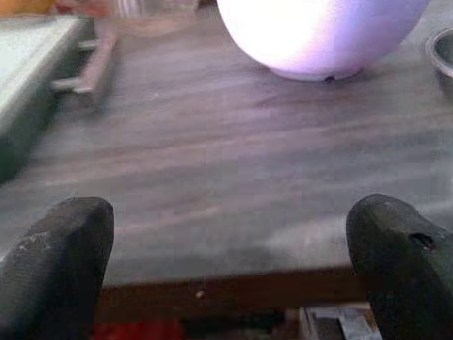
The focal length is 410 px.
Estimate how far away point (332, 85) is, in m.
0.252
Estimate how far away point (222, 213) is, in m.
0.163
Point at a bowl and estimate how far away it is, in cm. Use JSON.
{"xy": [321, 15], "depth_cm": 20.5}
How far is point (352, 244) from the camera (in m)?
0.099
